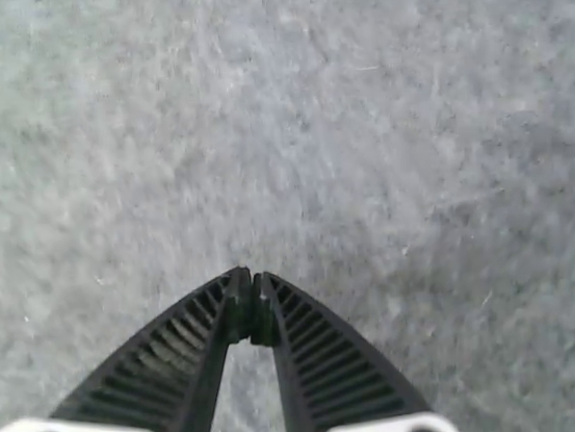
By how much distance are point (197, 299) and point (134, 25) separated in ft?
0.422

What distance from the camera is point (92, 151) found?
0.176m

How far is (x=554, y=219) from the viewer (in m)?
0.154

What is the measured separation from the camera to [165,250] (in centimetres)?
16.3

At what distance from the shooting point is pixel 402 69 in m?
0.174

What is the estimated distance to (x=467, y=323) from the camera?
148mm

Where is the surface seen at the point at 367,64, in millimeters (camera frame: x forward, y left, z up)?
(176, -30, 57)

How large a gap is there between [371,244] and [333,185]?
0.080ft

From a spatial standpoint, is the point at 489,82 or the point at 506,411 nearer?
the point at 506,411

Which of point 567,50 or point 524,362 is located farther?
point 567,50

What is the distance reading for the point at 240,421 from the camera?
5.75 inches

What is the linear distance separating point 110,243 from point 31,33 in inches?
3.89

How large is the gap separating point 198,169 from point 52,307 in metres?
0.068

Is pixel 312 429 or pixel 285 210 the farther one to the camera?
pixel 285 210

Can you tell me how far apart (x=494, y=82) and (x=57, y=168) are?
16.3cm

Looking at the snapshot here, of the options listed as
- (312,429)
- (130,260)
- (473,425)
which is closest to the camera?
(312,429)

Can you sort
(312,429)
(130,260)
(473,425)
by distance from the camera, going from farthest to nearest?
(130,260) → (473,425) → (312,429)

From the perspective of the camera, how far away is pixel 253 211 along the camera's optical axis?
164 mm

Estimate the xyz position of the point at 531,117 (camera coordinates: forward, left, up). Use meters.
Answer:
(0.165, -0.086, 0.035)

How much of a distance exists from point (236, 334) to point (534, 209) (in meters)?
0.106

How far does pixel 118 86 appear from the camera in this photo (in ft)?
0.598

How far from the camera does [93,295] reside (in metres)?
0.161

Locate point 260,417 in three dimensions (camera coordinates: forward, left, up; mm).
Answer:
(146, 8, -62)
